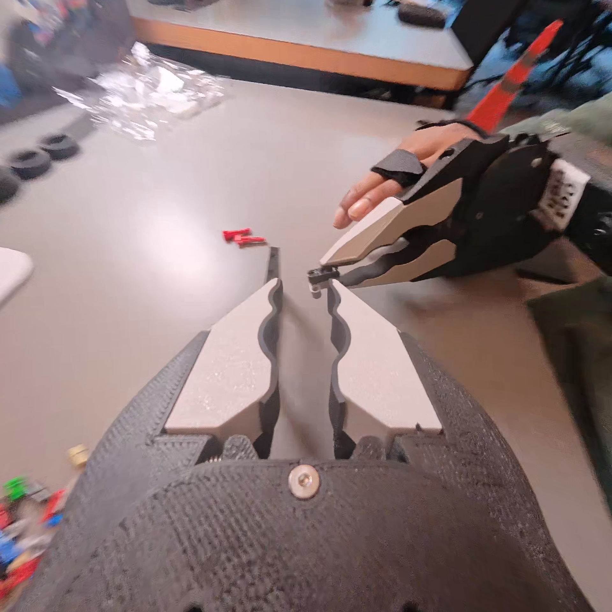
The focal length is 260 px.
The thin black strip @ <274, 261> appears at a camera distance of 0.263 m.
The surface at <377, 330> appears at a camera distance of 0.096 m.
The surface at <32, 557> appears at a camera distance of 0.133 m.
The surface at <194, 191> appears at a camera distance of 0.317 m.
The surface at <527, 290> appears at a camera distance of 0.374 m.
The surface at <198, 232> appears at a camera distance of 0.280 m.
